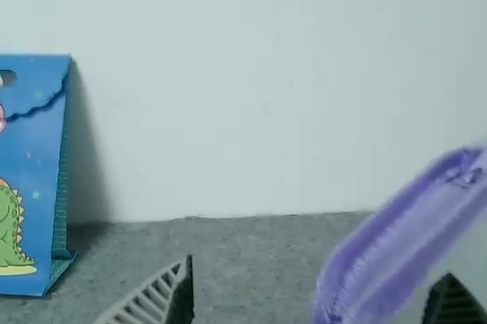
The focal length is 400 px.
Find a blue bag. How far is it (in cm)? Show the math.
Pixel: (2, 174)
Edges: (8, 55), (8, 294)
Size in the image = 294 − 55 = 239 px
Physical size ≈ 24.7 cm
Depth = focal length × physical size ÷ size in the image = 400 × 24.7 ÷ 239 = 41.3 cm
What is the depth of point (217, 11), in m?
0.416
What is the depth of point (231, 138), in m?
0.478
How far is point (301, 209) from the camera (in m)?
0.520
